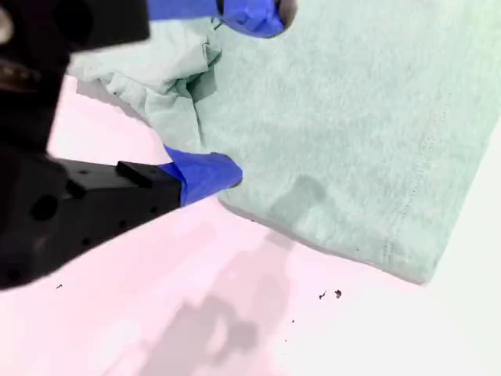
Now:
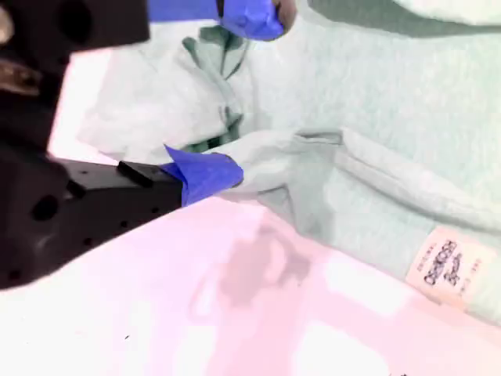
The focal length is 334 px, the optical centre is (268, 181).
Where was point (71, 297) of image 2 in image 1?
out of view
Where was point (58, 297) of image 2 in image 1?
out of view
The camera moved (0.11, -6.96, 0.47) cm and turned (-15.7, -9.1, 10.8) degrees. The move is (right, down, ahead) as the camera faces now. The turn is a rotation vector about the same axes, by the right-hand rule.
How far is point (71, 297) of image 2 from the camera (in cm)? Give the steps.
In image 1: out of view, so can't triangulate
Depth by eye ~ 27.2 cm
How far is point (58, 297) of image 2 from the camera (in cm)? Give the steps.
In image 1: out of view, so can't triangulate
Depth by eye ~ 28.2 cm
